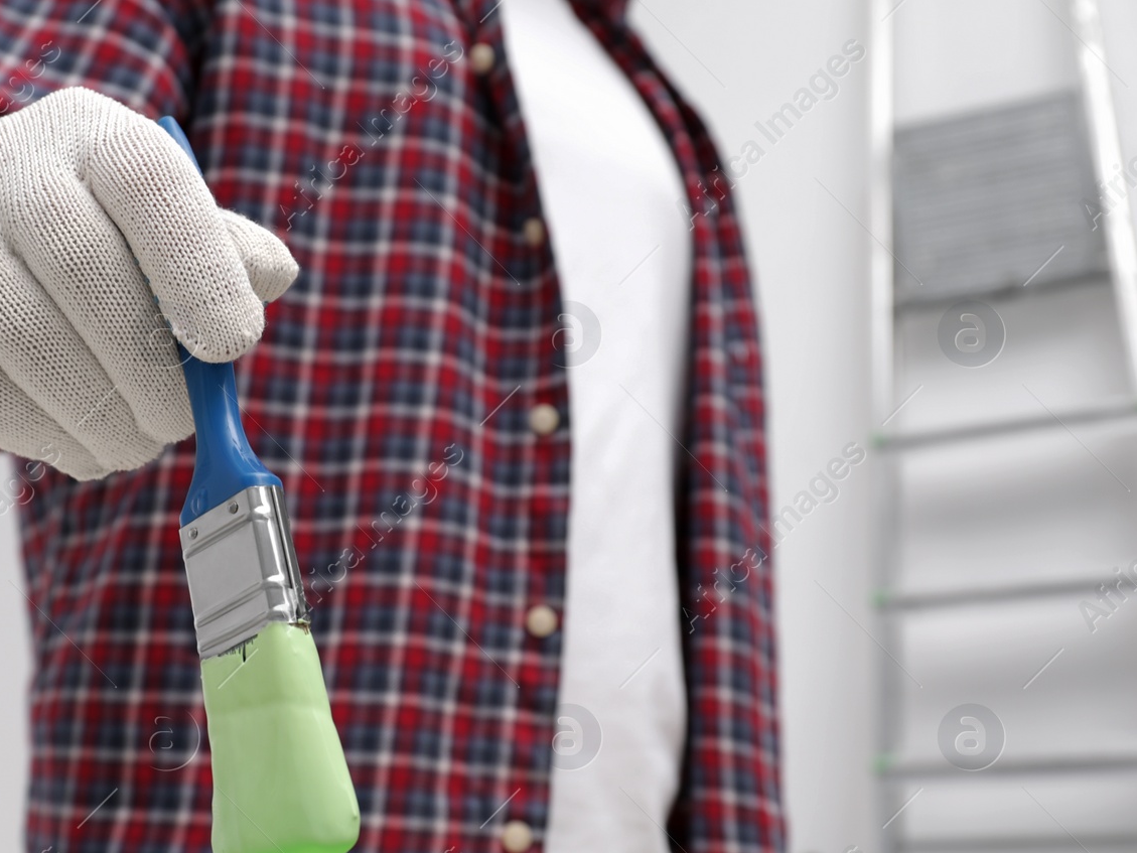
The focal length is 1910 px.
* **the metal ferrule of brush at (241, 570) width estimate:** 2.9 centimeters
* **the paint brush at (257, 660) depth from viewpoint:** 48.0 centimeters
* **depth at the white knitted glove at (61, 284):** 49.3 centimeters
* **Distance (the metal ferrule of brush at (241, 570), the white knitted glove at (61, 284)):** 8.8 centimeters
